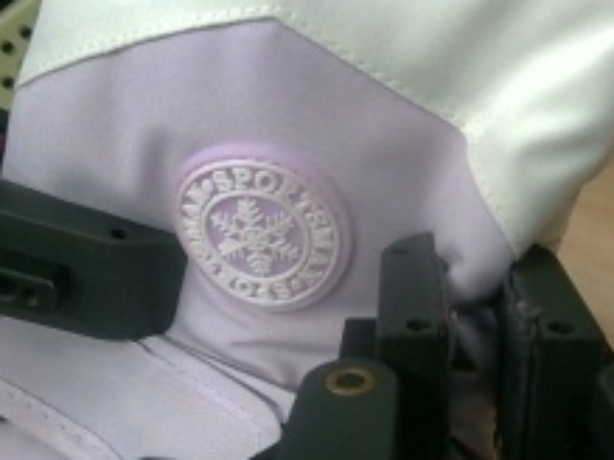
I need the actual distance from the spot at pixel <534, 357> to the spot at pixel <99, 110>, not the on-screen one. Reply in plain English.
The actual distance between the spot at pixel <534, 357> and the spot at pixel <99, 110> is close to 0.073 metres.
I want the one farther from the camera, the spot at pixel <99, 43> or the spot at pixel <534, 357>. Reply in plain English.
Of the spot at pixel <99, 43> and the spot at pixel <534, 357>, the more remote from the camera is the spot at pixel <99, 43>.
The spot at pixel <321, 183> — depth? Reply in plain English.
The scene depth at the spot at pixel <321, 183> is 0.096 metres.
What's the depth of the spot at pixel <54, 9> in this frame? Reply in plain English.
Along the camera's viewing axis, the spot at pixel <54, 9> is 0.100 metres out.
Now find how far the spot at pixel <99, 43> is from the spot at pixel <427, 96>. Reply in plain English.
The straight-line distance between the spot at pixel <427, 96> and the spot at pixel <99, 43> is 0.048 metres.
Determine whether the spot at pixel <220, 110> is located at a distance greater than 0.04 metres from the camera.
Yes.
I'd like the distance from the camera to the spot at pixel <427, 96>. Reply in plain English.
The spot at pixel <427, 96> lies at roughly 0.090 metres from the camera.
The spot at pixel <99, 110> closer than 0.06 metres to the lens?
No.
